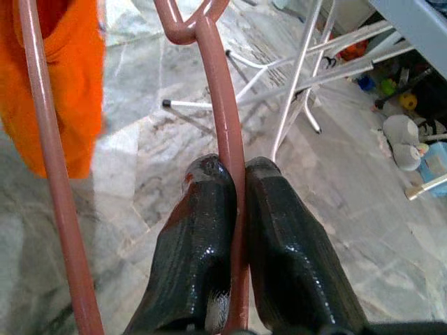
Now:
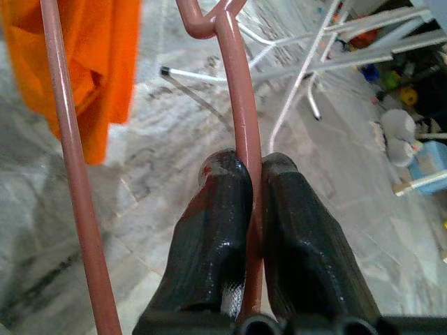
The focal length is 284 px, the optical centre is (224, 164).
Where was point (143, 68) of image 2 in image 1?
[146, 103]
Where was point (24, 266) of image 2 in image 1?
[46, 297]
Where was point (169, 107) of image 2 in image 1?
[173, 136]
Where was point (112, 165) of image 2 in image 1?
[124, 195]
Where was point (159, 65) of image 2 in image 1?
[161, 99]
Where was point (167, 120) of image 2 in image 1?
[171, 148]
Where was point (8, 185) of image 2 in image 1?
[30, 222]
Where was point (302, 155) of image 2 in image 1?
[307, 169]
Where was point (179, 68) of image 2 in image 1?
[179, 99]
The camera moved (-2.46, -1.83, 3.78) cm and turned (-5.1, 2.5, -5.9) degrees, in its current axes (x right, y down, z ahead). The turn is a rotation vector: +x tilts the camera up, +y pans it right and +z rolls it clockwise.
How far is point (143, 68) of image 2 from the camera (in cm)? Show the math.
Match in image 1: (146, 103)
Lens distortion: small
With the camera's turn undone = (146, 103) rotated by (5.1, -2.5, 5.9) degrees = (139, 66)
Shift in x = 139 - 143 = -4 px, too small to triangulate
Depth by eye ~ 91.7 cm
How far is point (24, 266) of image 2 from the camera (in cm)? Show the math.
Match in image 1: (46, 297)
Lens distortion: small
With the camera's turn undone = (46, 297) rotated by (5.1, -2.5, 5.9) degrees = (23, 252)
Shift in y = 252 - 266 = -14 px
Pixels from centre = 252 - 164 = 88 px
Depth = (focal length * move down - pixels from centre * move ahead) / shift = (284 * (-1.83) - 88 * 3.78) / (-14) = (-519.72 - 332.64) / (-14) = -852.36 / (-14) = 60.9 cm
